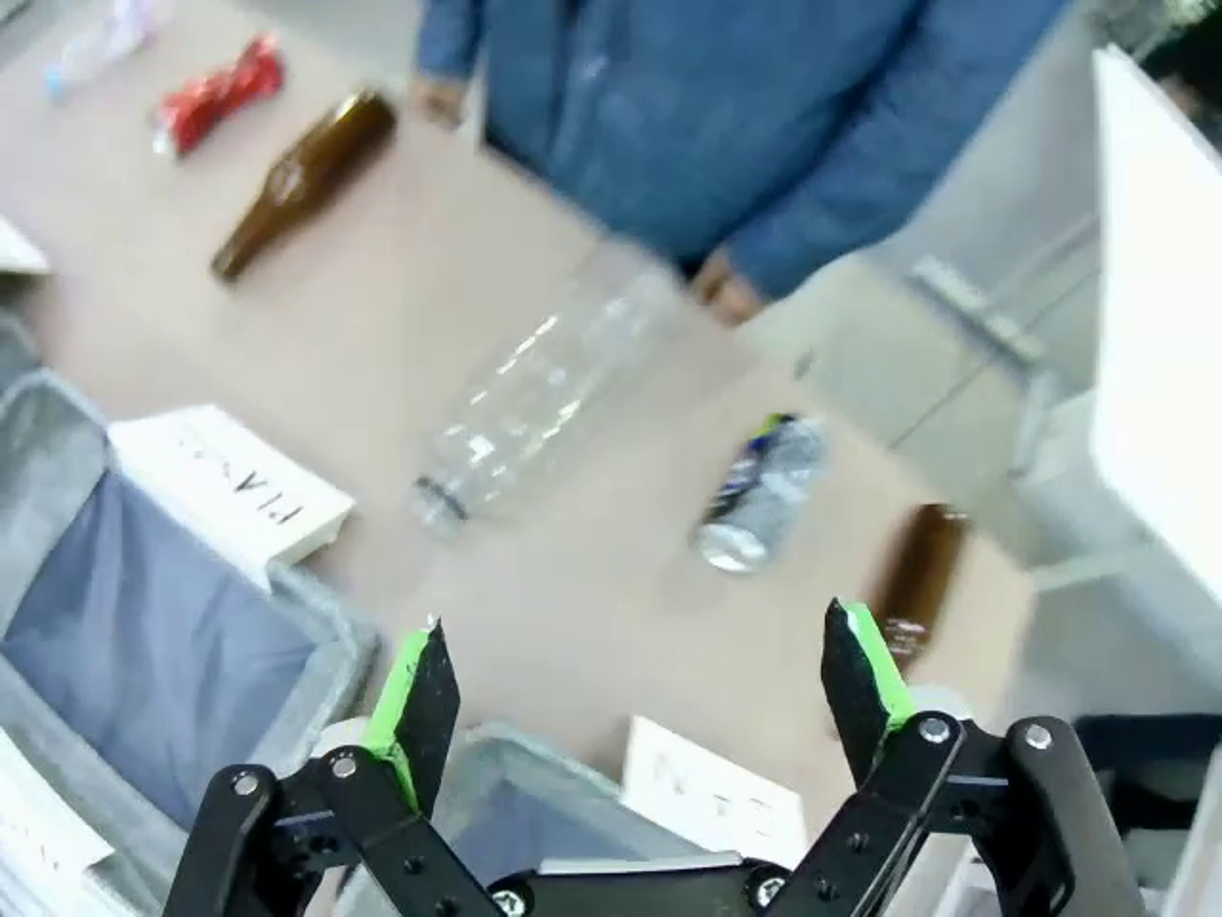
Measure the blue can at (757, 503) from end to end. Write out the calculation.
Actual span ~ 12.3 cm
Endpoints: (721, 569), (805, 417)
Apparent span = sqrt((805 - 721)**2 + (569 - 417)**2) = 174 px
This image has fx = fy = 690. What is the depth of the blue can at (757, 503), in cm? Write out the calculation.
Distance from the camera = focal length * actual span / apparent span = 690 * 12.3 / 174 = 48.8 cm
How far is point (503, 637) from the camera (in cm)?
43.8
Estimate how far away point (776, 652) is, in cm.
47.7
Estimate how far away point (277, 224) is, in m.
0.447
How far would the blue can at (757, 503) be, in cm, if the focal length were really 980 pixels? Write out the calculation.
Distance from the camera = focal length * actual span / apparent span = 980 * 12.3 / 174 = 69.3 cm
